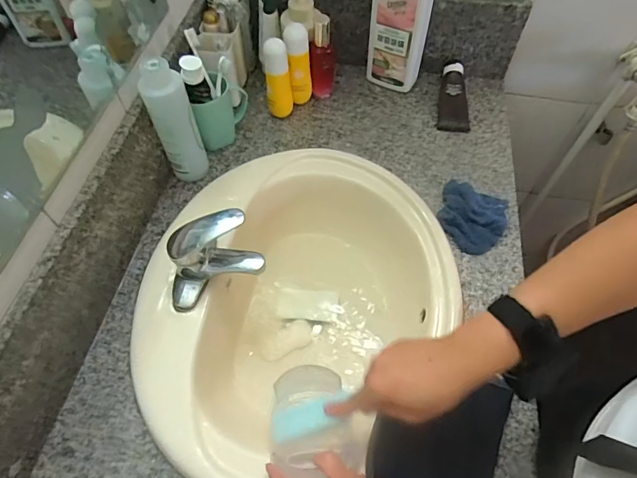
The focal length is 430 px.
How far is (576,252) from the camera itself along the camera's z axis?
1.255 feet

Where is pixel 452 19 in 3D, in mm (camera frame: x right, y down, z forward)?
(243, -398, 776)

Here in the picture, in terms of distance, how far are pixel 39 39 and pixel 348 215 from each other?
0.734m

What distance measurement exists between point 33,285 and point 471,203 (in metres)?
0.602

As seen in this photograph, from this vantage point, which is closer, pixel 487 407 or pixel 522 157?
pixel 487 407

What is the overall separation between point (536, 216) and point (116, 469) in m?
1.123

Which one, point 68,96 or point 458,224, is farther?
point 68,96

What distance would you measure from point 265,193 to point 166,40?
0.962ft

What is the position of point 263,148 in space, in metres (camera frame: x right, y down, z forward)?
(-0.099, -0.163, 0.769)

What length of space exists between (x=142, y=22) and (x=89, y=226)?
1.047ft

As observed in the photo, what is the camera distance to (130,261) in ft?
2.117

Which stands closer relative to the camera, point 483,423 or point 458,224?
point 483,423

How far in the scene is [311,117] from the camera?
0.809 metres

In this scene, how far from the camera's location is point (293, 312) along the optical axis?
736 mm

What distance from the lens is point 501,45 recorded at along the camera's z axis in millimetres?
800

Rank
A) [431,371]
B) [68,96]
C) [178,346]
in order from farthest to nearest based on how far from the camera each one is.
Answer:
1. [68,96]
2. [178,346]
3. [431,371]

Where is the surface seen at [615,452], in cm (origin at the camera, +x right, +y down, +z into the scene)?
(23.6, 17.0, 33.9)

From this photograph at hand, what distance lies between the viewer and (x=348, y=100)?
831 mm

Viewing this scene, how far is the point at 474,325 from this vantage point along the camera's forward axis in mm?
400

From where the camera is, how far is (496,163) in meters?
0.747

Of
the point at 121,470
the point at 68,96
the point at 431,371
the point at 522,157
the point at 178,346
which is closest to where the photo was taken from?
the point at 431,371

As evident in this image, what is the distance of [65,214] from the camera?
1.699 feet

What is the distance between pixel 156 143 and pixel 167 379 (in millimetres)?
358
